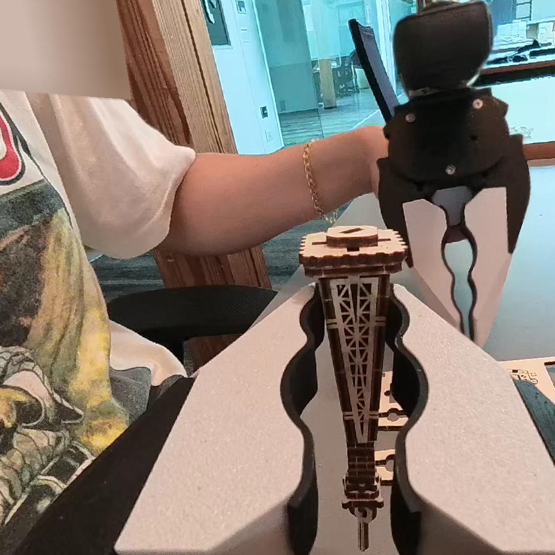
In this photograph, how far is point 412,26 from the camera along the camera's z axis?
209mm

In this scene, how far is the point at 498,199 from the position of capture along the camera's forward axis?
0.27 metres

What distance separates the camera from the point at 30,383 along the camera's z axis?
301 millimetres

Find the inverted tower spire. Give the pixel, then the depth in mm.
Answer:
[355,362], 138 mm

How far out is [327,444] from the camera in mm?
248

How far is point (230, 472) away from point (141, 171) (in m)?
0.39

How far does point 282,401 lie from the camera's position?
8.7 cm

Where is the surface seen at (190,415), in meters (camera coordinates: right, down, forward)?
(-0.015, 0.026, 0.086)

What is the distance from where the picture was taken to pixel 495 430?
0.07 metres

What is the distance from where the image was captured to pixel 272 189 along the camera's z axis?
16.86 inches

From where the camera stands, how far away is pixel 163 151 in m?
0.46

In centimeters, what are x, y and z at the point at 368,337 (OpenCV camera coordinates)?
(2.8, 1.8, 13.3)
